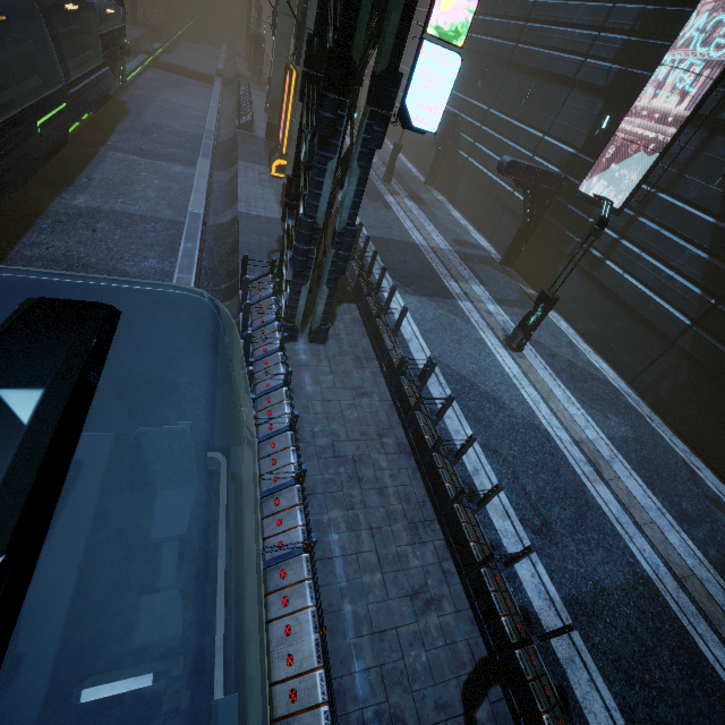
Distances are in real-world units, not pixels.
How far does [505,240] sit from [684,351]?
11.2m

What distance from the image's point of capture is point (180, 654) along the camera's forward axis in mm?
2469

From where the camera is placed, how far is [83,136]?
19.4 metres

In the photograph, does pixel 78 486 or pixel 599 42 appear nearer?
pixel 78 486

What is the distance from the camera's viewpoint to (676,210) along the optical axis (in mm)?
13055

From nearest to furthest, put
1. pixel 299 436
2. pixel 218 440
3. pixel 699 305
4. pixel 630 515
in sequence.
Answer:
pixel 218 440
pixel 299 436
pixel 630 515
pixel 699 305

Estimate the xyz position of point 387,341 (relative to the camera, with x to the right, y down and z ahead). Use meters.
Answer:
(0.76, -0.62, 10.74)

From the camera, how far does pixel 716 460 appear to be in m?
11.9

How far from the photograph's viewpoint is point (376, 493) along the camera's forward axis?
7871 mm

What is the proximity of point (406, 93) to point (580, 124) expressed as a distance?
15005mm

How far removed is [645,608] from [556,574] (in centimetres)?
203

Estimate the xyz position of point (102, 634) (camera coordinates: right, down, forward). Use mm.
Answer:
(-1992, 2087, 2777)

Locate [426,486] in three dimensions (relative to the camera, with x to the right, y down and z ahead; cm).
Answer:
(146, 283, 828)

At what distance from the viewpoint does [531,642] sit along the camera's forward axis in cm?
542

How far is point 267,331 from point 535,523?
8.15 meters

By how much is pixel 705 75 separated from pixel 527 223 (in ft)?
25.0

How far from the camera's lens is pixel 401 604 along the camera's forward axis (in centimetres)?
643

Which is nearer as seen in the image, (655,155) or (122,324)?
(122,324)

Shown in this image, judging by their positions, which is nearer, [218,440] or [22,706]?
[22,706]

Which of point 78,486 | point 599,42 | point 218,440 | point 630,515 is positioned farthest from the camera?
point 599,42

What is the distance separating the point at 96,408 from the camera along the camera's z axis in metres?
4.14

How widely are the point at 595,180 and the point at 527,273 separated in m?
5.03

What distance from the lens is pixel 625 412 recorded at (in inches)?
512
